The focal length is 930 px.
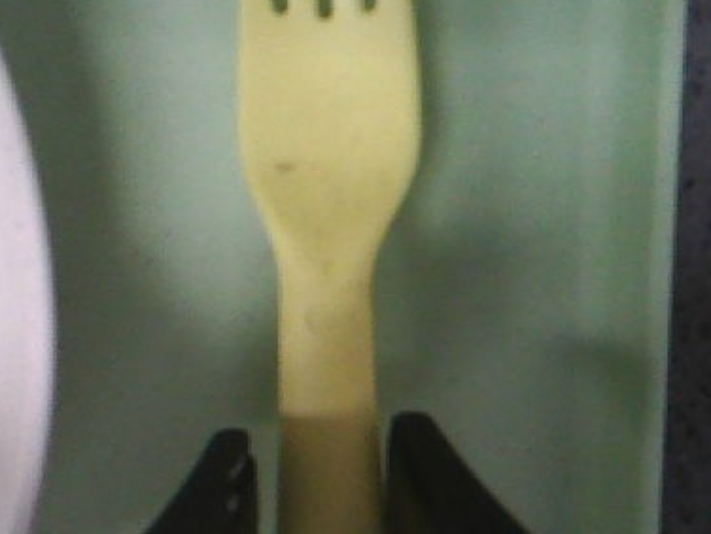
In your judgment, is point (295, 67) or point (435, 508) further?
point (295, 67)

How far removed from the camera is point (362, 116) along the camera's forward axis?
0.12m

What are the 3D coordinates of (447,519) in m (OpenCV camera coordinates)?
(0.009, 0.025, 0.093)

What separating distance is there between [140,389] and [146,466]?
1.1 centimetres

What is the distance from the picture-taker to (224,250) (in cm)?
13.5

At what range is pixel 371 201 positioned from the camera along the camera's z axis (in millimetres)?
120

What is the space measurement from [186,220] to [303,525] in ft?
0.16

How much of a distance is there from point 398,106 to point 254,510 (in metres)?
0.06

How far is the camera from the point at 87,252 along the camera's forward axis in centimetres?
13.3

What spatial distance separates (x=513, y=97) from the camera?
0.448 feet

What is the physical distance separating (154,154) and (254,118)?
2.0cm

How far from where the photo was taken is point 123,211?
13.3 cm

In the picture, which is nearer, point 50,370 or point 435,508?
point 435,508

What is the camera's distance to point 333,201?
119 mm

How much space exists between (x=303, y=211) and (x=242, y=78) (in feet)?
0.07

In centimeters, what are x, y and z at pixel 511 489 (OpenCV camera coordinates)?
(2.3, 3.3, 14.0)

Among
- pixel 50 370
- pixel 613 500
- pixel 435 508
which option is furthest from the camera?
pixel 613 500

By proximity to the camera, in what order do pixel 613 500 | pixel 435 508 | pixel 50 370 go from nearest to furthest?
1. pixel 435 508
2. pixel 50 370
3. pixel 613 500

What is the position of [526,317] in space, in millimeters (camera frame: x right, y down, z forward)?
(25, 7, 139)

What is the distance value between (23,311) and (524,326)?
0.07 meters

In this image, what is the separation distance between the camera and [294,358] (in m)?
0.11

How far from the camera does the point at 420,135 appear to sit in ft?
0.41

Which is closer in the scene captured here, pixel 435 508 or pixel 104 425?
pixel 435 508
